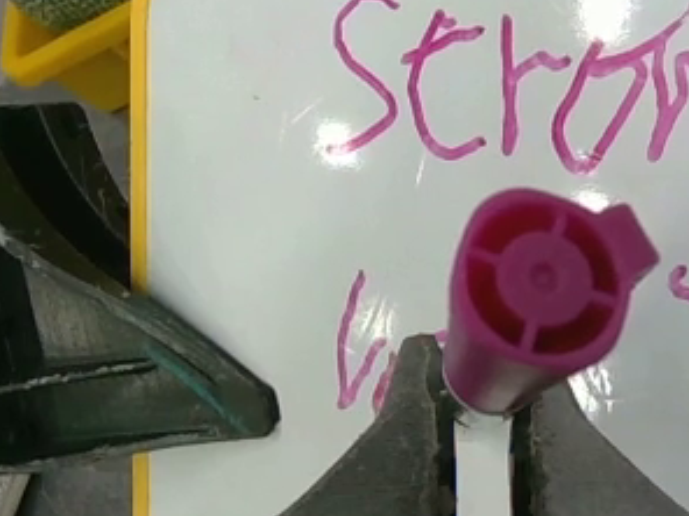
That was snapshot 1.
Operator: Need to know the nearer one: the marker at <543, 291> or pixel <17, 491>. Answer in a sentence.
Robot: Between pixel <17, 491> and the marker at <543, 291>, the nearer to the camera turns out to be the marker at <543, 291>.
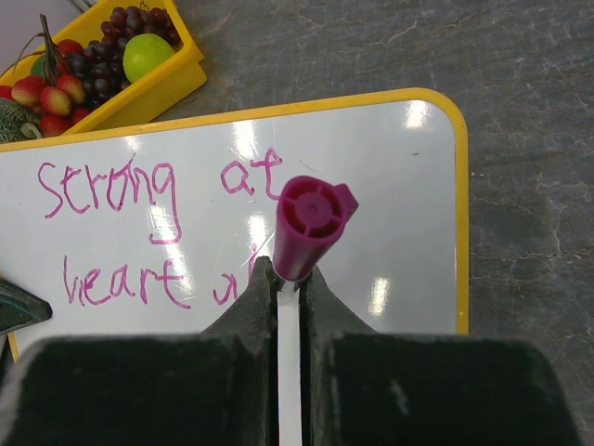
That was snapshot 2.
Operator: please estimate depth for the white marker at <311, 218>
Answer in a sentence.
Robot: The z-distance from the camera to the white marker at <311, 218> is 67 mm.
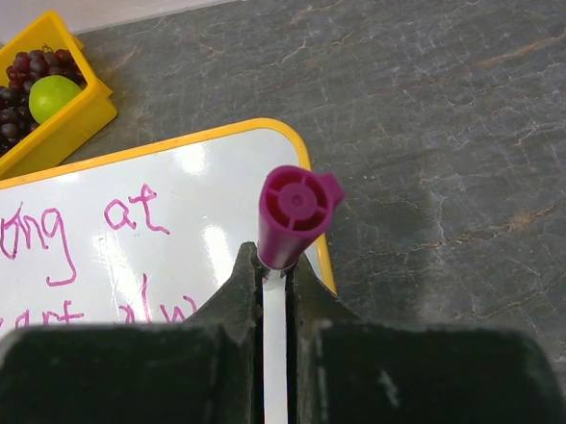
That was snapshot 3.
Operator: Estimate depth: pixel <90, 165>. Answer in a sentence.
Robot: Pixel <90, 165> is at a depth of 231 mm.
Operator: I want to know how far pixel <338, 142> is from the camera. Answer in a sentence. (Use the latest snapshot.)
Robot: By my estimate, pixel <338, 142> is 390 mm from the camera.
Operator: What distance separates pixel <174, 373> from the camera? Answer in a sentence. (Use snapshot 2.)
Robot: By my estimate, pixel <174, 373> is 33 mm from the camera.
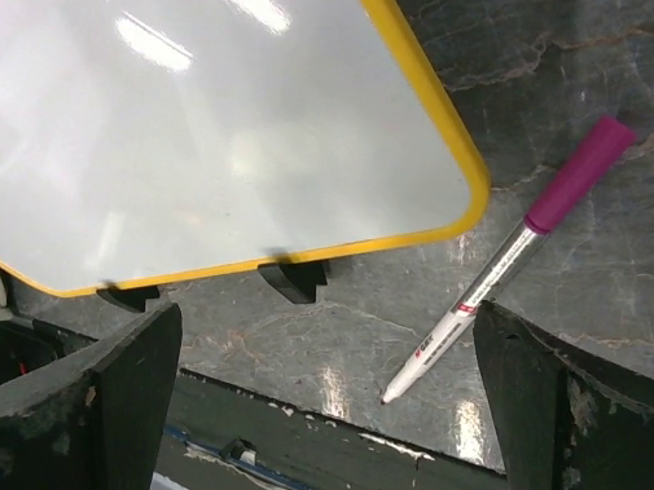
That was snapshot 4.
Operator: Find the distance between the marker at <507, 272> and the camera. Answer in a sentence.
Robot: Relative to the camera, the marker at <507, 272> sits at a depth of 198 mm.
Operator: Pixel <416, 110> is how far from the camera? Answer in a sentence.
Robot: Measured from the camera, pixel <416, 110> is 144 mm away.
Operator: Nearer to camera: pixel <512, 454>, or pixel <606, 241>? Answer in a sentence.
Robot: Comparing pixel <512, 454> and pixel <606, 241>, the smaller distance from the camera belongs to pixel <512, 454>.
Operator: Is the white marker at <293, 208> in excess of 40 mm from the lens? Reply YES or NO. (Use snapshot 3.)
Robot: YES
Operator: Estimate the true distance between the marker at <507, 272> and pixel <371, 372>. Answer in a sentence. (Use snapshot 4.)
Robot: The Euclidean distance from the marker at <507, 272> to pixel <371, 372> measures 98 mm.
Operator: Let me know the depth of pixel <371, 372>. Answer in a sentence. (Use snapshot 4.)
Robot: The distance from the camera to pixel <371, 372> comes out to 263 mm.
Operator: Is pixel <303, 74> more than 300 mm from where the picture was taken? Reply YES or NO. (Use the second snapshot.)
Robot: YES
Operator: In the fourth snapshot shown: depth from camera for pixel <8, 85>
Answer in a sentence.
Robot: Pixel <8, 85> lies at roughly 193 mm from the camera.
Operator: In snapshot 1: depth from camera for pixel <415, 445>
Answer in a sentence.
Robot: The z-distance from the camera to pixel <415, 445> is 107 mm.
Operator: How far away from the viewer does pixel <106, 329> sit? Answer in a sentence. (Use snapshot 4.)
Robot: Pixel <106, 329> lies at roughly 409 mm from the camera.
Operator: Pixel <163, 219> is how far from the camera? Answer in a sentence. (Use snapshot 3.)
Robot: The distance from the camera to pixel <163, 219> is 227 mm.
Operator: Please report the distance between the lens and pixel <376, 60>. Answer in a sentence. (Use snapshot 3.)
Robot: The camera is separated from pixel <376, 60> by 415 mm.
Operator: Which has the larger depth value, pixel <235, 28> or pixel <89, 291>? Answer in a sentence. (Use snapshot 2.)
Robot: For pixel <235, 28> versus pixel <89, 291>, the deeper object is pixel <235, 28>.
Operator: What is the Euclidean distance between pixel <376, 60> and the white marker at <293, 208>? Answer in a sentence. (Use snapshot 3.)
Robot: Pixel <376, 60> and the white marker at <293, 208> sit about 401 mm from each other.
